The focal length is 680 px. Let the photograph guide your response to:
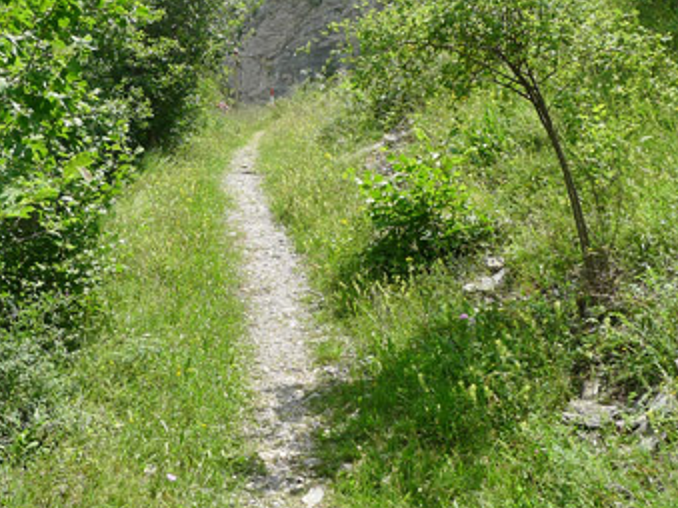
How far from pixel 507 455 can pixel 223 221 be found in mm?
8840

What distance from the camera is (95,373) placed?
6.51 m

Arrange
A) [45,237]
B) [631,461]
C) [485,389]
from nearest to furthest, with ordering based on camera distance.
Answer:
[631,461] → [485,389] → [45,237]

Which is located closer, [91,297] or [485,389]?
[485,389]

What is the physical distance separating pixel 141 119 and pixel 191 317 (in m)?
8.37

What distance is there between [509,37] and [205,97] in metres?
16.4

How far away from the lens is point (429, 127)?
41.8 feet

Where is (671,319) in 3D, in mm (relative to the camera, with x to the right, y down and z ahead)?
(2482, 475, 5575)

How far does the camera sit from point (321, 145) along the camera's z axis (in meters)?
17.2

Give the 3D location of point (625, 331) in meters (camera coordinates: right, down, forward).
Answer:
(2.25, 0.60, 5.84)

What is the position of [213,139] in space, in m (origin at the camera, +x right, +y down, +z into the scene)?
(-4.16, -3.78, 21.72)

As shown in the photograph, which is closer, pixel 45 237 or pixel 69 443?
pixel 69 443

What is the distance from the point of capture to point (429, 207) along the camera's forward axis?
29.0 ft

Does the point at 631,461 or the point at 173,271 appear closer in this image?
the point at 631,461

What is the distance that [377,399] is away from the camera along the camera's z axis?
6660 mm

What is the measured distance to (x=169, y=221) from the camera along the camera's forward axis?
38.5 ft

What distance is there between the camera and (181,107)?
18982mm

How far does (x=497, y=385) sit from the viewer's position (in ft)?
19.8

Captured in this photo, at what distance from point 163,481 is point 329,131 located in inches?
530

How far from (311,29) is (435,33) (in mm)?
29183

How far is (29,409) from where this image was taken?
5666 millimetres

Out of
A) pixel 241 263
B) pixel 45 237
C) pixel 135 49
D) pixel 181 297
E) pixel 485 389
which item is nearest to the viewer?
pixel 485 389

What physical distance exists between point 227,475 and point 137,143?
14.0m
